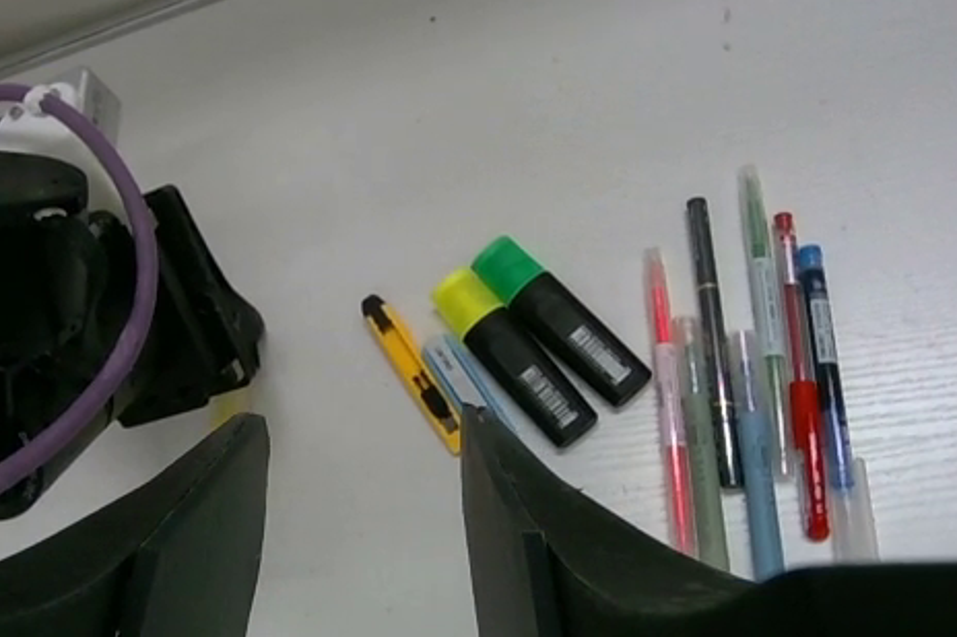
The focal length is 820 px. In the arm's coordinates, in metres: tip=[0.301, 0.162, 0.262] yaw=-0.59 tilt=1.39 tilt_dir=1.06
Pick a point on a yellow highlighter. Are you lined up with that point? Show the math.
Yellow highlighter: pixel (510, 357)
Spot straight below the gripper: (593, 615)
Error right in the picture ≈ -0.021 m
Error up in the picture ≈ 0.116 m
Picture right, in the arm's axes = (cos(yaw), sin(yaw)) = (cos(-0.59), sin(-0.59)) = (0.831, -0.556)
Picture up, in the arm's axes = (-sin(yaw), cos(yaw)) = (0.556, 0.831)
Move = error right × picture right + error up × picture up = -0.021 × (0.831, -0.556) + 0.116 × (0.556, 0.831) = (0.047, 0.108) m
Goal = tip + move = (0.301, 0.162) + (0.047, 0.108) = (0.348, 0.270) m
Length of the move = √(0.047² + 0.108²) = 0.118 m
Lined up (within 0.02 m)? 0.118 ≥ 0.02, so no
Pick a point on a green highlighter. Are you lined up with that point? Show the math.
Green highlighter: pixel (559, 322)
Spot straight below the gripper: (593, 615)
Error right in the picture ≈ 0.004 m
Error up in the picture ≈ 0.129 m
Picture right, in the arm's axes = (cos(yaw), sin(yaw)) = (cos(-0.59), sin(-0.59)) = (0.831, -0.556)
Picture up, in the arm's axes = (-sin(yaw), cos(yaw)) = (0.556, 0.831)
Move = error right × picture right + error up × picture up = 0.004 × (0.831, -0.556) + 0.129 × (0.556, 0.831) = (0.075, 0.105) m
Goal = tip + move = (0.301, 0.162) + (0.075, 0.105) = (0.376, 0.267) m
Length of the move = √(0.075² + 0.105²) = 0.129 m
Lined up (within 0.02 m)? 0.129 ≥ 0.02, so no
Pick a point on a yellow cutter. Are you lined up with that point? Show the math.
Yellow cutter: pixel (409, 370)
Spot straight below the gripper: (593, 615)
Error right in the picture ≈ -0.076 m
Error up in the picture ≈ 0.122 m
Picture right, in the arm's axes = (cos(yaw), sin(yaw)) = (cos(-0.59), sin(-0.59)) = (0.831, -0.556)
Picture up, in the arm's axes = (-sin(yaw), cos(yaw)) = (0.556, 0.831)
Move = error right × picture right + error up × picture up = -0.076 × (0.831, -0.556) + 0.122 × (0.556, 0.831) = (0.005, 0.144) m
Goal = tip + move = (0.301, 0.162) + (0.005, 0.144) = (0.306, 0.306) m
Length of the move = √(0.005² + 0.144²) = 0.144 m
Lined up (within 0.02 m)? 0.144 ≥ 0.02, so no
